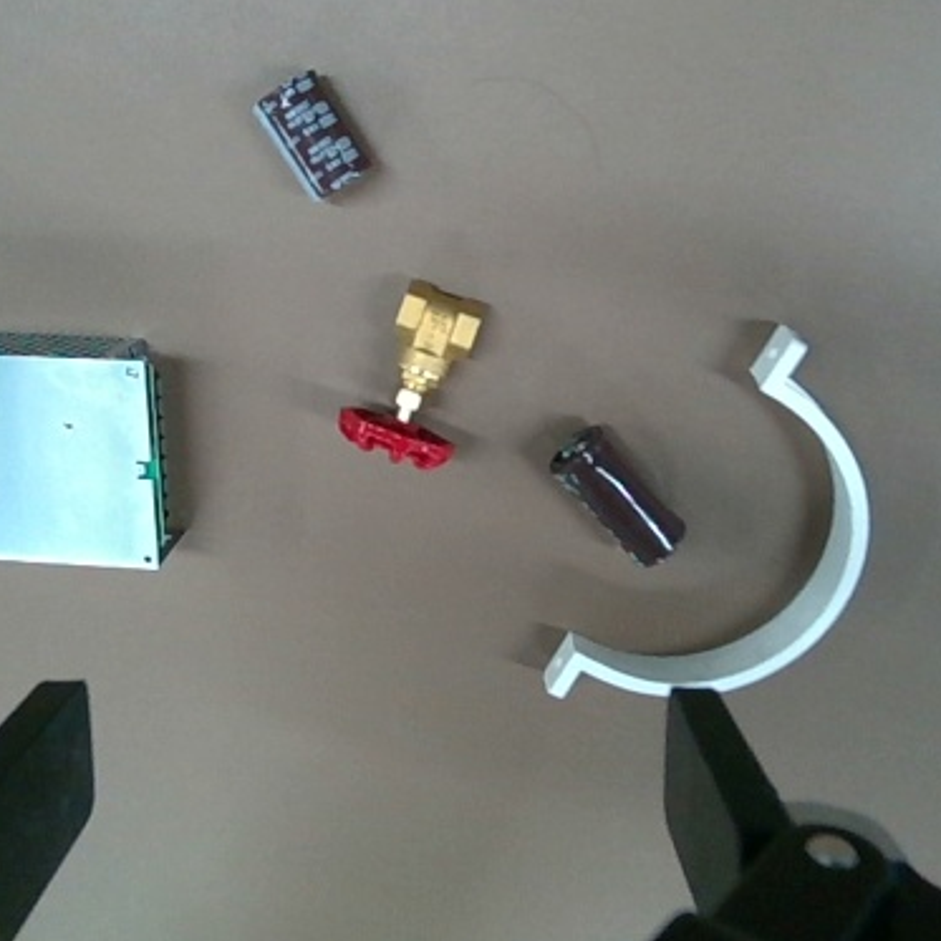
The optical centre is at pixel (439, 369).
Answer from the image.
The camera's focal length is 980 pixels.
Input: If the gripper's fingertips are the origin and the axes are the camera's (x right, y down, z forward), what are the brass valve's coordinates in cm?
Output: (0.4, -6.6, 25.0)
